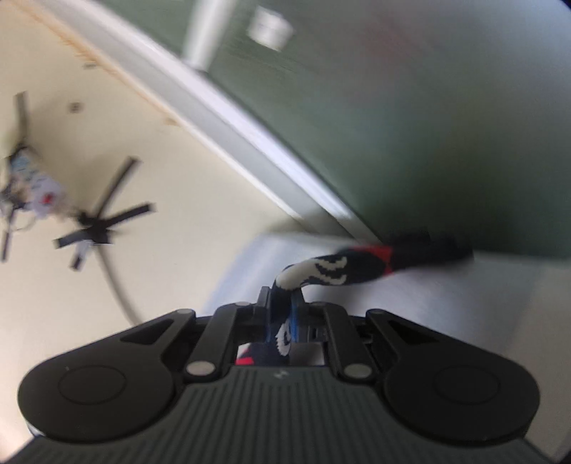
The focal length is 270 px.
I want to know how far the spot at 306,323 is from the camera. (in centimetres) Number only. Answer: 9.7
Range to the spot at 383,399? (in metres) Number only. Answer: 0.047
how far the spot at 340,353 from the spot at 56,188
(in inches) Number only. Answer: 17.5
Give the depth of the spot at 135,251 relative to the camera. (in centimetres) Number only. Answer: 40.9
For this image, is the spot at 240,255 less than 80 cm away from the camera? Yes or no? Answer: Yes
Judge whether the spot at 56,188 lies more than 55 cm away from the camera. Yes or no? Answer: No
